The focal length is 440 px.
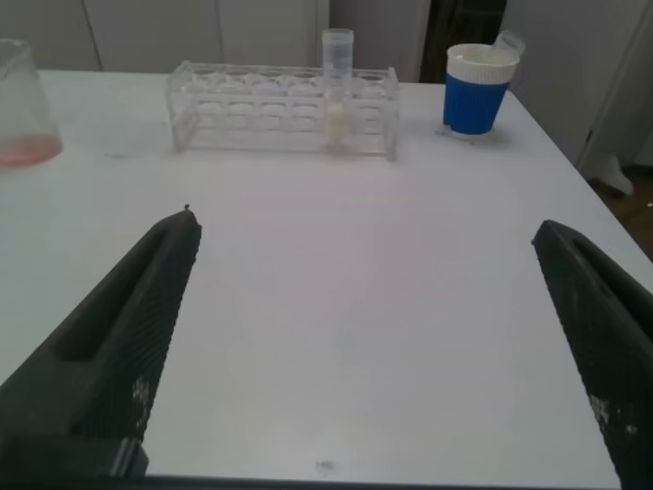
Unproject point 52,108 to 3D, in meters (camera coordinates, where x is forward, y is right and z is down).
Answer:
(0.567, -0.351, -0.175)

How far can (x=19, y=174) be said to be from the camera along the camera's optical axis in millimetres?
440

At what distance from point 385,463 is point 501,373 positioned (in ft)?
0.318

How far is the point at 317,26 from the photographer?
1.054m

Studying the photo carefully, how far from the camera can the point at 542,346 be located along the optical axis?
29.3 centimetres

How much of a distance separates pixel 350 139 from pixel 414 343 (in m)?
0.269

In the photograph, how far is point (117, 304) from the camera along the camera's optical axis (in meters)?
0.087

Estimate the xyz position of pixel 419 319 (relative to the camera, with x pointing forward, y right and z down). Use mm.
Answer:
(310, 66, 52)

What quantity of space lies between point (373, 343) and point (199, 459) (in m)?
0.125

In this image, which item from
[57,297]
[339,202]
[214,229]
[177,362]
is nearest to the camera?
[177,362]

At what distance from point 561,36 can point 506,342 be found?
1465mm

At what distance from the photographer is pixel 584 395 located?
0.873ft

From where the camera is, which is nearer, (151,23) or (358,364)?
(358,364)

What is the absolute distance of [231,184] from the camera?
43.6 cm

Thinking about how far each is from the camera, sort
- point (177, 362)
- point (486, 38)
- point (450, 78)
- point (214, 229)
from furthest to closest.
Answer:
point (486, 38), point (450, 78), point (214, 229), point (177, 362)

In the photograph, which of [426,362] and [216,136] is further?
[216,136]

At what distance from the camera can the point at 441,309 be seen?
31.7 centimetres

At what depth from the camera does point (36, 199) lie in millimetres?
410

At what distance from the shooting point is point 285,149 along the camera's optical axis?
0.487m

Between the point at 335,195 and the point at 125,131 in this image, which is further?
the point at 125,131

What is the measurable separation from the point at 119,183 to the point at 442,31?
8.343 feet

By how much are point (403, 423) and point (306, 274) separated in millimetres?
135

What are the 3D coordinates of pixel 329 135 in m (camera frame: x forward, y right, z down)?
(0.475, 0.004, -0.117)
